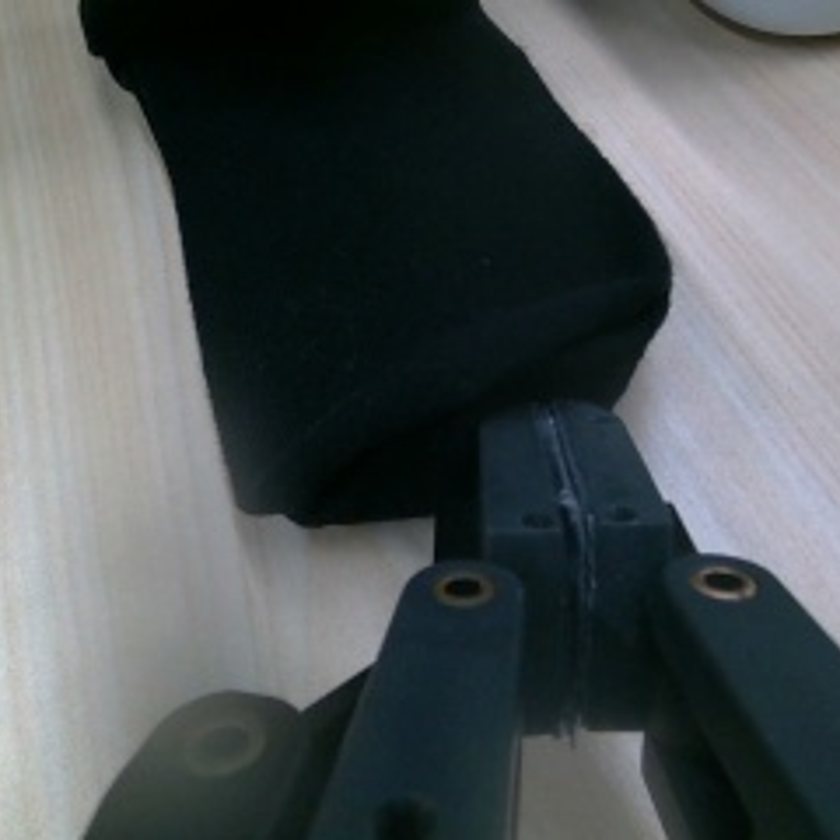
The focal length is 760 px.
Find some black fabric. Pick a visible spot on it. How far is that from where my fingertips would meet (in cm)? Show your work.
Where the fingertips would meet: pixel (538, 463), depth ~ 11.2 cm
Black fabric: pixel (432, 267), depth ~ 11.6 cm
Forward = object depth - fingertip depth = 11.6 - 11.2 = 0.4 cm
Right of the fingertips ~ -1.6 cm
Down from the fingertips ~ -3.0 cm
Straight-line distance = sqrt(forward**2 + right**2 + down**2) = sqrt(0.4**2 + (-1.6)**2 + (-3.0)**2) = 3.4 cm
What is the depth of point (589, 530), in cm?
7.6
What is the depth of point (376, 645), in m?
0.112
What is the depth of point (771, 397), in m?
0.129
